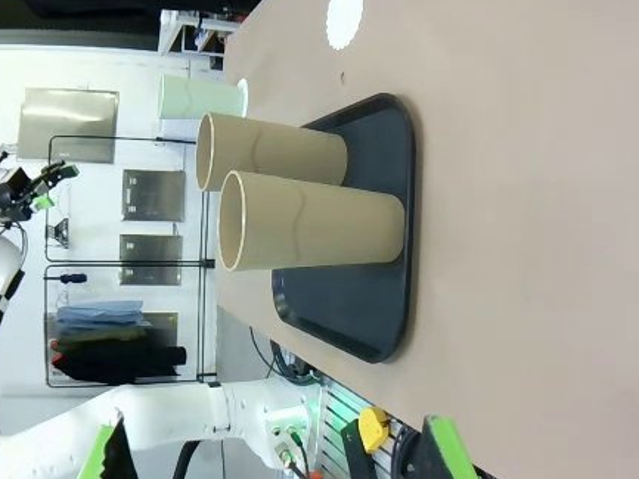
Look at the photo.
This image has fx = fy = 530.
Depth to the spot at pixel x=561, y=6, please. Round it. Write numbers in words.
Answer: Thirty-two centimetres.
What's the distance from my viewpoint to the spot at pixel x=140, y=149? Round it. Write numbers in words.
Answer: Four hundred twenty-five centimetres.
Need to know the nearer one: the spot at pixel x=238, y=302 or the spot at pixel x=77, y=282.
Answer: The spot at pixel x=238, y=302.
